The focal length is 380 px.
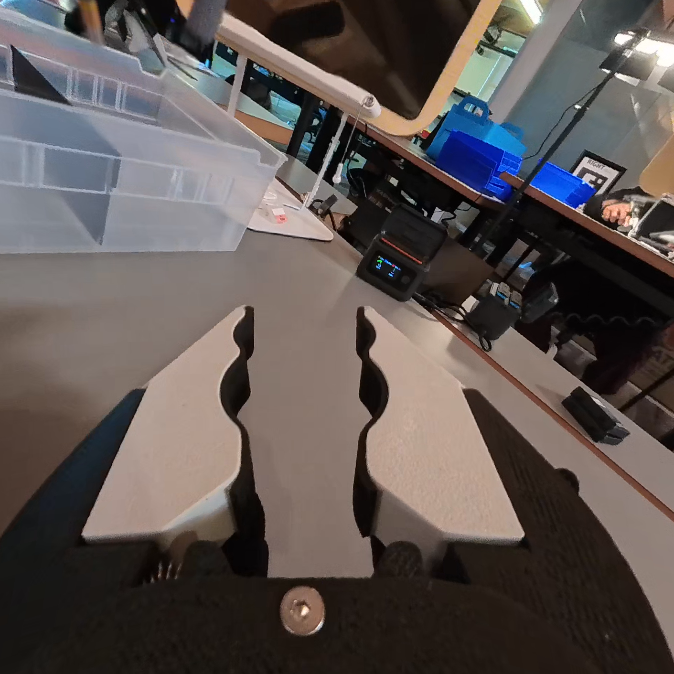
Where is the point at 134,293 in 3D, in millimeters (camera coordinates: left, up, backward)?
(147, 31, -266)

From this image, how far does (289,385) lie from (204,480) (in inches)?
7.89

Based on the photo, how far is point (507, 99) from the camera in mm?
3584

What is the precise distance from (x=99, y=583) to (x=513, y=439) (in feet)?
0.258

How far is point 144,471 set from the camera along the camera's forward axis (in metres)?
0.070

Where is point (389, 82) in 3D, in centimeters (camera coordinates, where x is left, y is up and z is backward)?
(-5.6, 28.8, -45.0)

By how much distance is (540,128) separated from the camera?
11.571ft

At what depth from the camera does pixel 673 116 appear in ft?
9.801

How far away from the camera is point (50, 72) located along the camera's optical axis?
33.7cm

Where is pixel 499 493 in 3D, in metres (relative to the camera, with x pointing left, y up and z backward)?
(-0.029, -0.028, -0.071)

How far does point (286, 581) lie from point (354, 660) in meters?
0.012

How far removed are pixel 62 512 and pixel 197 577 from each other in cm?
2.8

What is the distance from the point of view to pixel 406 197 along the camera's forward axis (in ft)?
8.764

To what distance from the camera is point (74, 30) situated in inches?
23.28

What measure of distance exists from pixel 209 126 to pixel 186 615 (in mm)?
431

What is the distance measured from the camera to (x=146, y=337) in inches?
9.39

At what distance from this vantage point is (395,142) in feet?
6.207

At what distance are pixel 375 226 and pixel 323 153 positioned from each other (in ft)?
4.113
